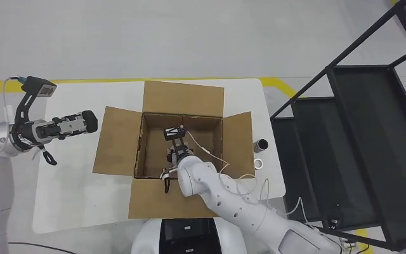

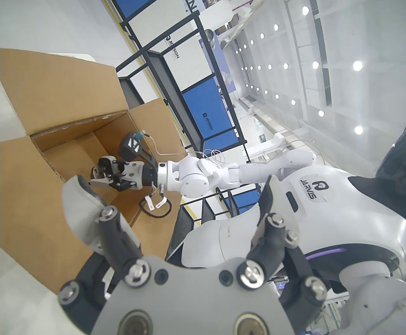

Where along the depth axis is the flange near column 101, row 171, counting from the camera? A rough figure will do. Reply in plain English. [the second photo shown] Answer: The flange near column 101, row 171 appears at a camera distance of 39 centimetres.
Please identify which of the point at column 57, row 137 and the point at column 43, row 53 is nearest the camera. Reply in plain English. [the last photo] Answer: The point at column 57, row 137 and the point at column 43, row 53 differ in depth, and the closer of them is the point at column 43, row 53.
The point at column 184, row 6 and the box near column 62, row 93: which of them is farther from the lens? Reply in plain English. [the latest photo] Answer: When the point at column 184, row 6 and the box near column 62, row 93 are compared by camera distance, the farther is the point at column 184, row 6.
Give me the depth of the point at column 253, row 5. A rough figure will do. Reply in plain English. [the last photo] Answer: From the lens, the point at column 253, row 5 is about 380 centimetres away.
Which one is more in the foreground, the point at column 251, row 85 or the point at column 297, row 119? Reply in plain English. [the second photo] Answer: In the comparison between the point at column 251, row 85 and the point at column 297, row 119, the closer to the camera is the point at column 297, row 119.
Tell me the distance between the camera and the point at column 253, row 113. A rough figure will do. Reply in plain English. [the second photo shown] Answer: The range from the camera to the point at column 253, row 113 is 628 centimetres.
